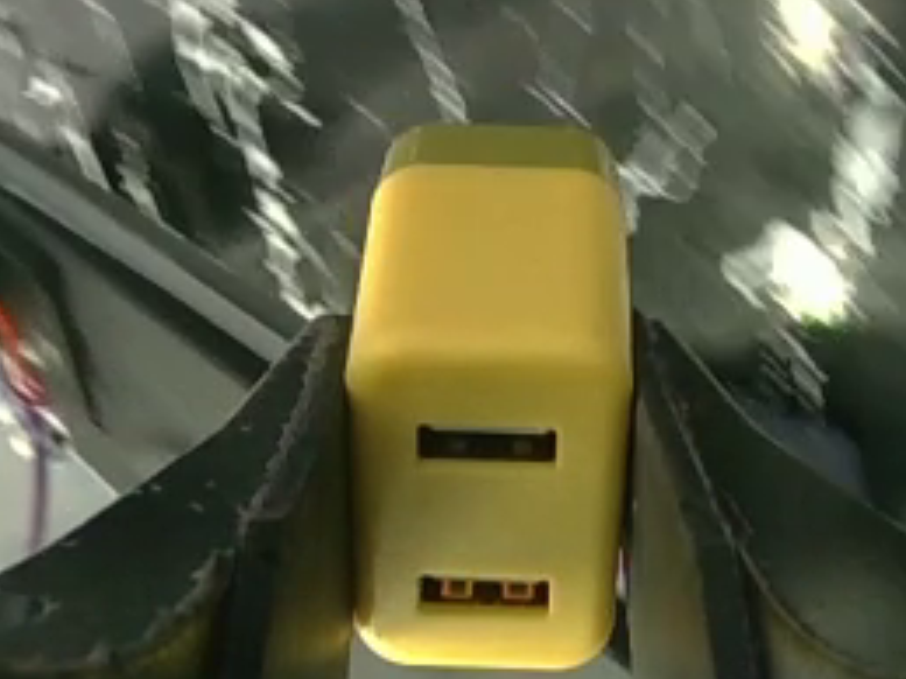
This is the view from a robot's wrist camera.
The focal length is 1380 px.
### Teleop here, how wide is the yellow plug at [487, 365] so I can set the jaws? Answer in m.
0.024

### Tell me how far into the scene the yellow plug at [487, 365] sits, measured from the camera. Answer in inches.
4.6

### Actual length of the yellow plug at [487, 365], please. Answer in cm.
5.3

